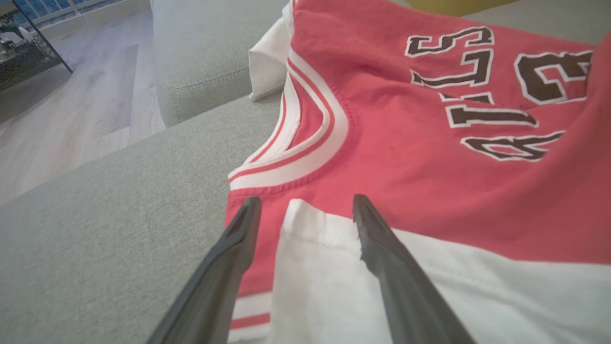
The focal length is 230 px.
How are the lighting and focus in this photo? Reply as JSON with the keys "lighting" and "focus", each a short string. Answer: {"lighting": "soft and fairly even, with a slightly hazy look", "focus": "slightly soft, but the main objects are clear"}
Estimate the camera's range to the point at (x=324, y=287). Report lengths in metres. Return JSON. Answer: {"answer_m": 0.090}
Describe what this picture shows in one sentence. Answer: A red garment with white trim and dark-and-white lettering lies on a grey upholstered surface, with its white underside folded up between two dark gripper fingers.
